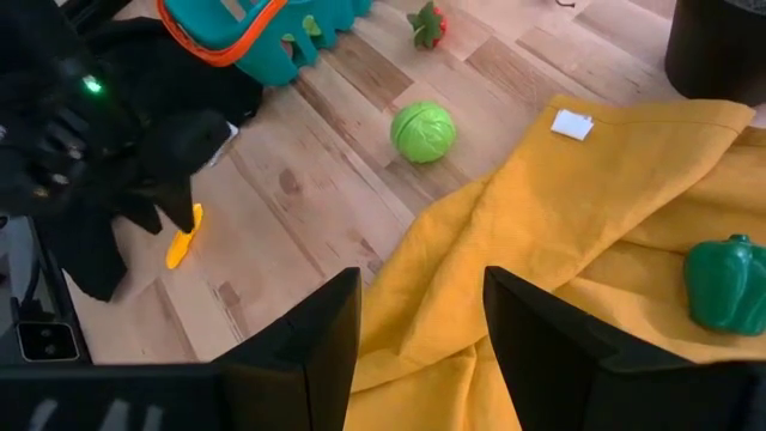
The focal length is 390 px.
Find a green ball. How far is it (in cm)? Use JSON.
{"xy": [424, 132], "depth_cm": 30.3}
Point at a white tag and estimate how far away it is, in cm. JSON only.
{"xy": [572, 125], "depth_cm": 29.1}
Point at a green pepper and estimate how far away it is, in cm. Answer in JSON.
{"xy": [724, 265], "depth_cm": 21.8}
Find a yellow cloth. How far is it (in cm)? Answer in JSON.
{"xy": [587, 217], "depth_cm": 26.3}
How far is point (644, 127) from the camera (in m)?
0.267
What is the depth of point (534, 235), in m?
0.272
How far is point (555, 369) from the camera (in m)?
0.068
